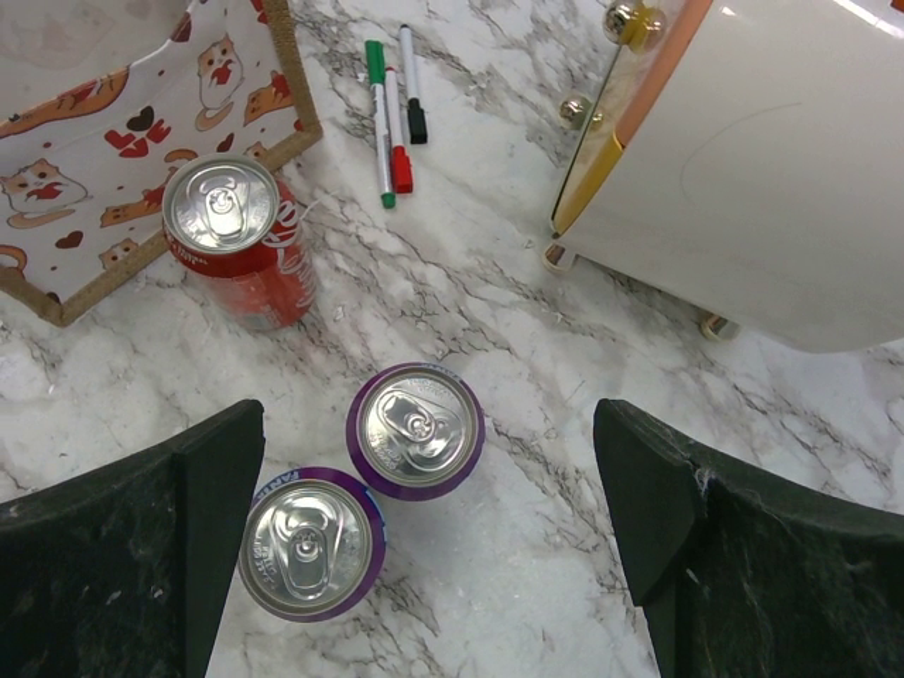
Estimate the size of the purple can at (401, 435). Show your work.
True size ≈ 6.2 cm
Edges: (350, 453), (480, 410)
Size in pixels = sqrt((480 - 350)^2 + (453 - 410)^2) = 137 px
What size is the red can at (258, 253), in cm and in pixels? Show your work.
True size ≈ 11.0 cm
Edges: (183, 167), (307, 309)
Size in pixels = sqrt((307 - 183)^2 + (309 - 167)^2) = 189 px
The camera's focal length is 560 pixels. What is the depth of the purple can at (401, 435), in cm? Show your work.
Distance = focal length * true size / size in pixels = 560 * 6.2 / 137 = 25.3 cm
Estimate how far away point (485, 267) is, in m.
0.396
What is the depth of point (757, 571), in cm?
7.3
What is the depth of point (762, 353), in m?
0.403
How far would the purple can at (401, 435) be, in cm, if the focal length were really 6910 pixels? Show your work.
Distance = focal length * true size / size in pixels = 6910 * 6.2 / 137 = 312.7 cm
